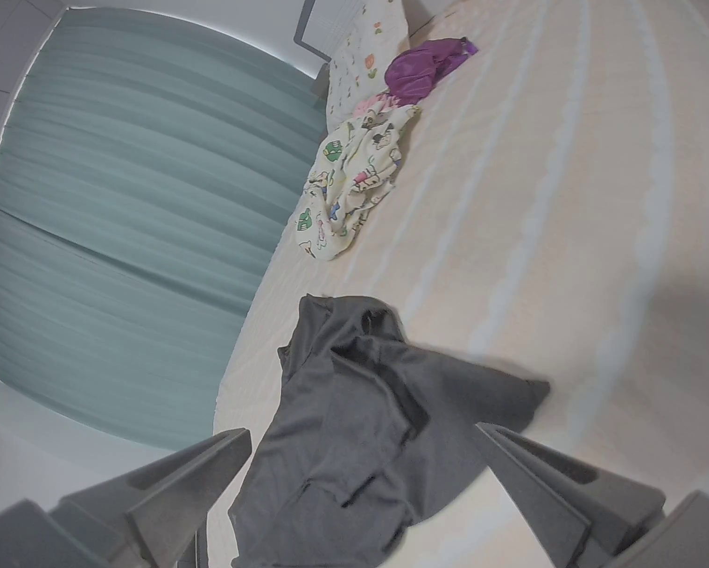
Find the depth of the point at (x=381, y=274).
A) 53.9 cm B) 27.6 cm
B

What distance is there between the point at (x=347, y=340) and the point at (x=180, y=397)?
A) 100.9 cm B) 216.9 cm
B

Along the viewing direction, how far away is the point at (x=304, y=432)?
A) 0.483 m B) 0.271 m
B

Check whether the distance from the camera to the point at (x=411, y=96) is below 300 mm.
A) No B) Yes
A

